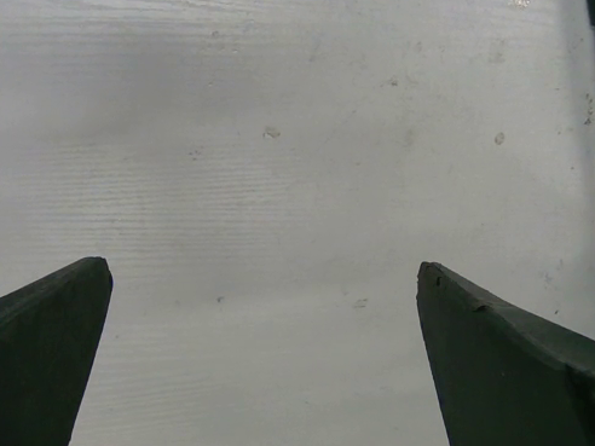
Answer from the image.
Query: How far into the scene is the point at (4, 285), counting from the camera?
Result: Close to 10.3 inches.
Query: So how far away from us is the point at (298, 87) in this picture?
Result: Roughly 10.5 inches from the viewpoint.
Query: I wonder if the point at (405, 86) is further away from the camera than the point at (68, 44).
Result: Yes.
